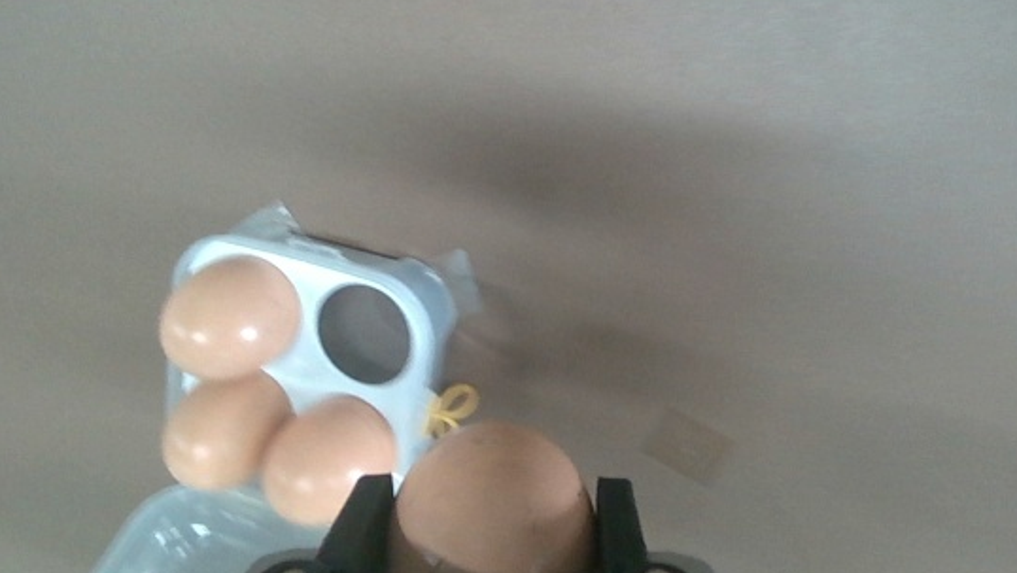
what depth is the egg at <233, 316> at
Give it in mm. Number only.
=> 248
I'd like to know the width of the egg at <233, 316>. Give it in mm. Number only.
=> 46
